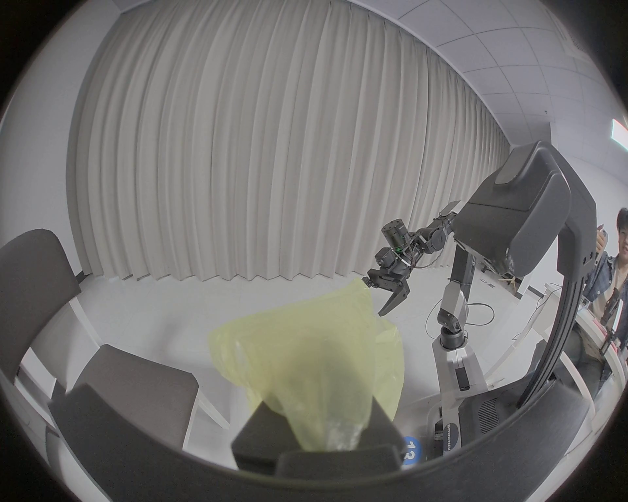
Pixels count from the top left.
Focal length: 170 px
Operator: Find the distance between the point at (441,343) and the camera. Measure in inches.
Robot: 18.7 in
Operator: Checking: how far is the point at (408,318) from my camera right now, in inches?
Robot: 47.9 in
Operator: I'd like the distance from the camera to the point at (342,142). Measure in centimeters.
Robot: 118.2 cm
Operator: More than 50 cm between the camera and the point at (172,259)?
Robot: Yes
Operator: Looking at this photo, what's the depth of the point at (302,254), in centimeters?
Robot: 153.3 cm
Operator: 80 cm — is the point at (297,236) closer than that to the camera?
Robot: No
